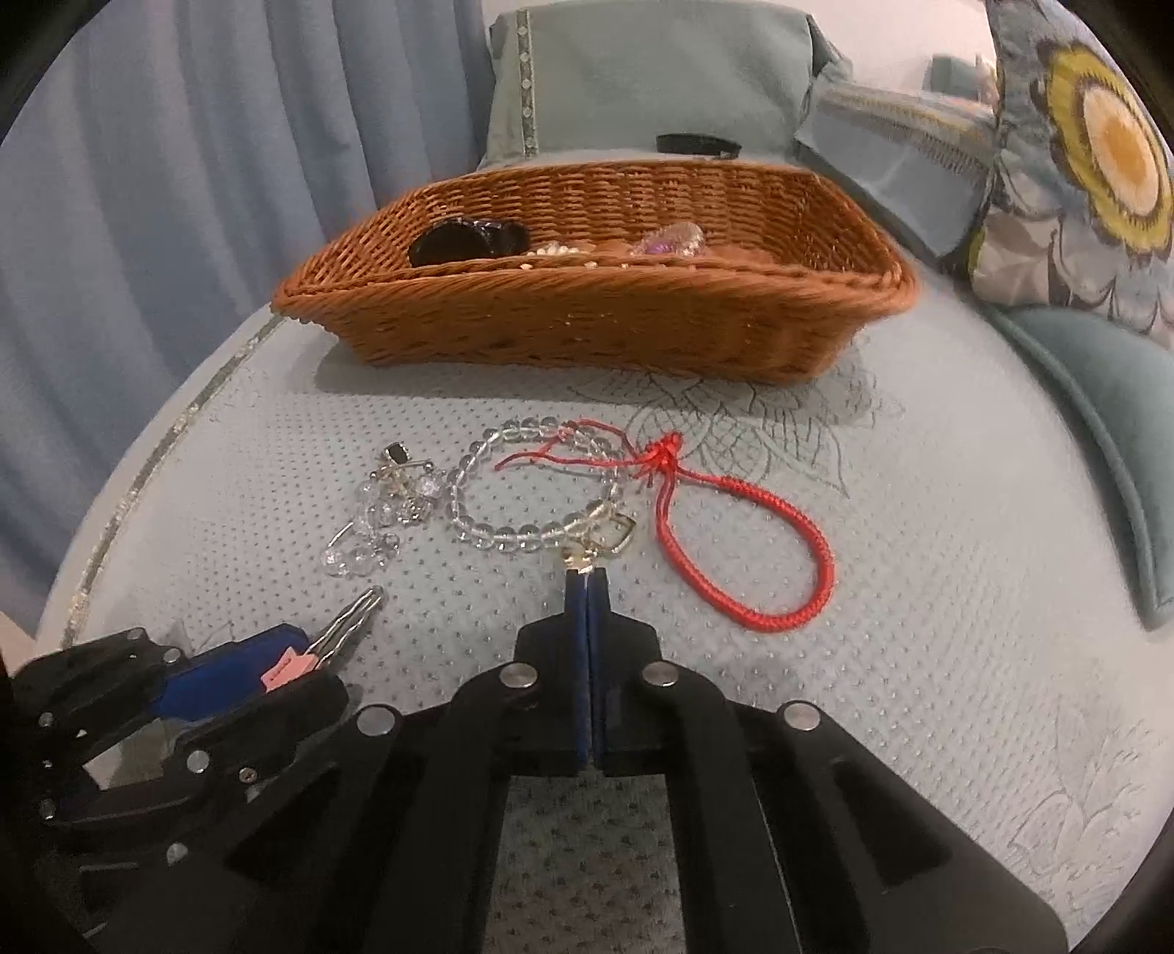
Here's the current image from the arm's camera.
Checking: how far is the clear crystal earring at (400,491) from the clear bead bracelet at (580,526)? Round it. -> Approx. 7 cm
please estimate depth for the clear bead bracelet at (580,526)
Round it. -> Approx. 14 cm
